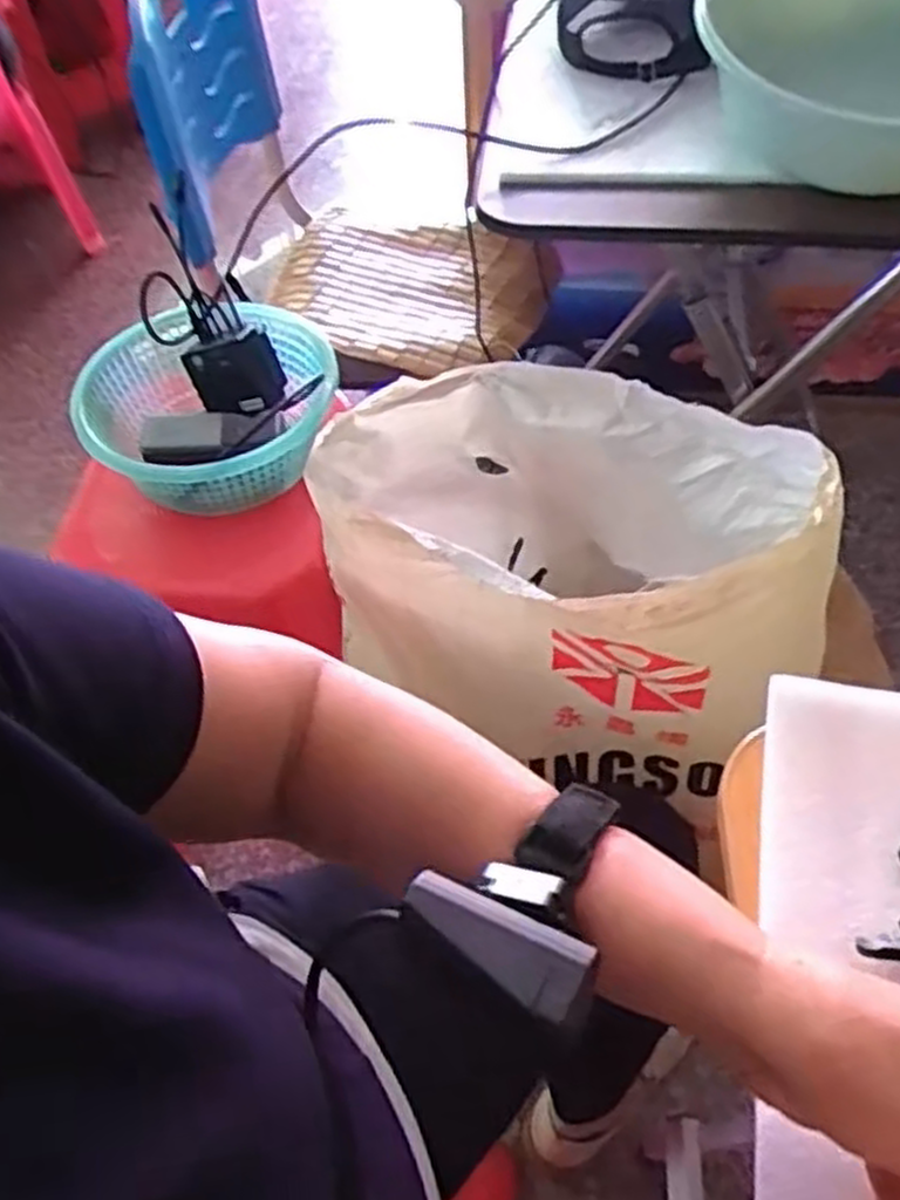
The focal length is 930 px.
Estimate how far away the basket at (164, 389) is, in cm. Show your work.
Endpoints: (69, 395), (335, 395)
Real size ≈ 25.8 cm
Size in pixels = 335 − 69 = 266 px
Depth = focal length × real size ÷ size in pixels = 930 × 25.8 ÷ 266 = 90.2 cm
